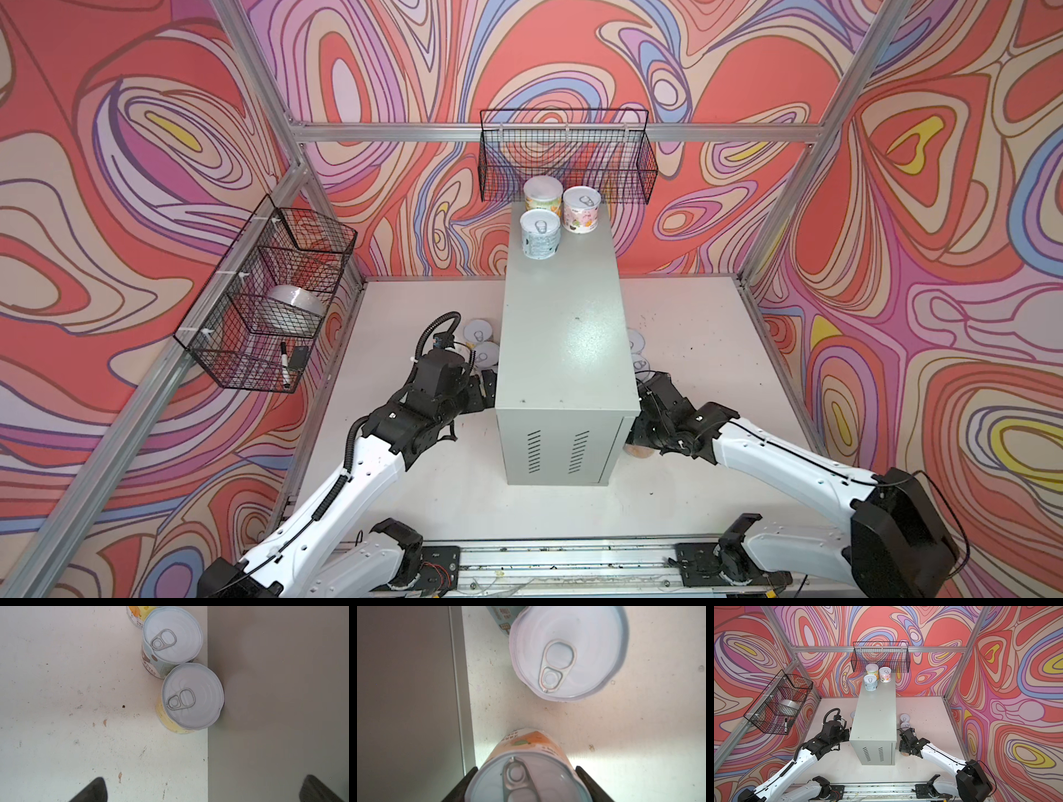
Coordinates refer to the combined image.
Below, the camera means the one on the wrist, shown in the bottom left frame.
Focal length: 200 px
- In end-effector terms, how much left/right and up/down until the tool tip points at the pale-blue can at (172, 635)? A rough figure will do.
- 34 millimeters left, 22 millimeters up
- How much more must the gripper move forward for its fingers to be level with the pale-blue can at (172, 635)? A rough figure will do.
- 178 millimeters
